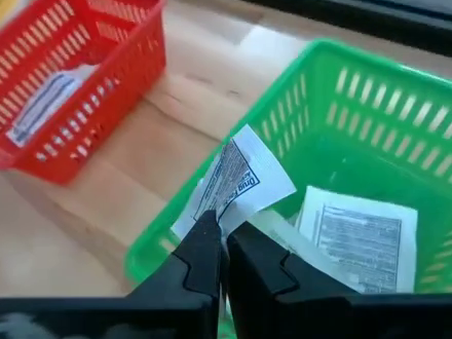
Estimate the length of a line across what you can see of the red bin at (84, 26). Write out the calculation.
Physical size ~ 11.4 cm
Edge pixels: (9, 23), (122, 119)
Apparent size = sqrt((122 - 9)**2 + (119 - 23)**2) = 148 px
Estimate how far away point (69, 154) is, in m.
0.223
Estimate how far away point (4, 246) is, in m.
0.226
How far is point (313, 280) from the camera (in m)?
0.065
